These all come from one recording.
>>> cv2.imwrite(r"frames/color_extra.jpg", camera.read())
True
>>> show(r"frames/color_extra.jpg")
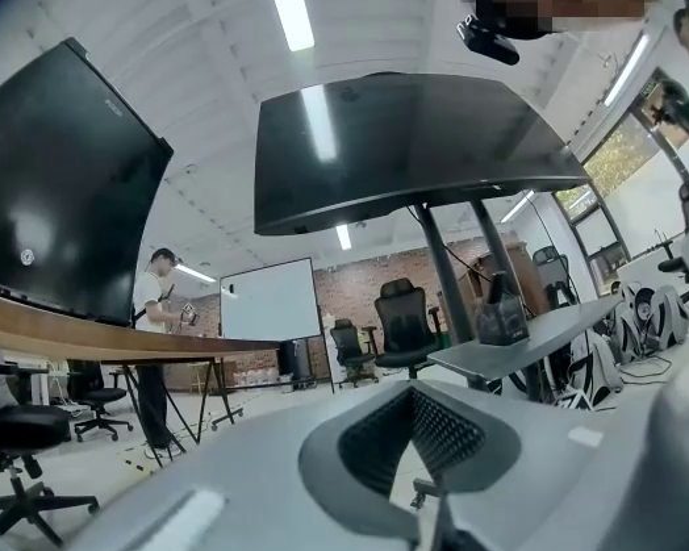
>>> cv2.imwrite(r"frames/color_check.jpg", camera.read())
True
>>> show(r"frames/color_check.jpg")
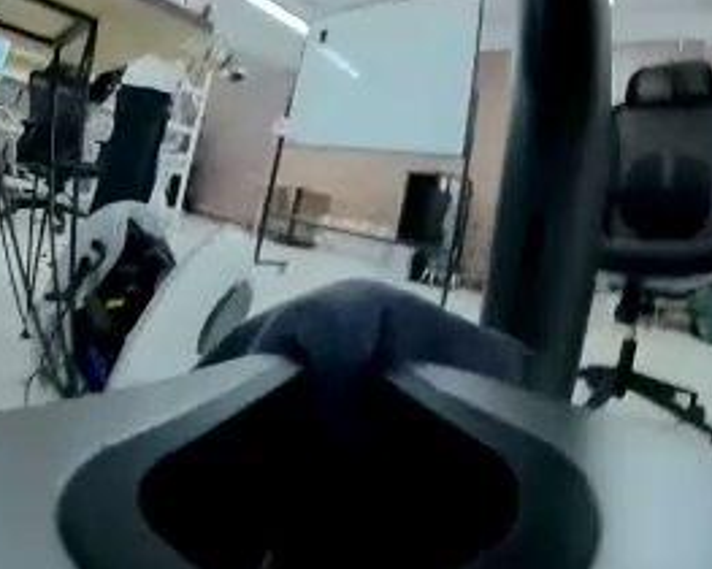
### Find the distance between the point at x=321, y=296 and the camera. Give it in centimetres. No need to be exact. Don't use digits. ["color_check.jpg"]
eleven centimetres

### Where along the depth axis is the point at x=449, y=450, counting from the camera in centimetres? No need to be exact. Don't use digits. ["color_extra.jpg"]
five centimetres

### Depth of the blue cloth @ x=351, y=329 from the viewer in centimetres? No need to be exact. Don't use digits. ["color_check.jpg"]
eleven centimetres

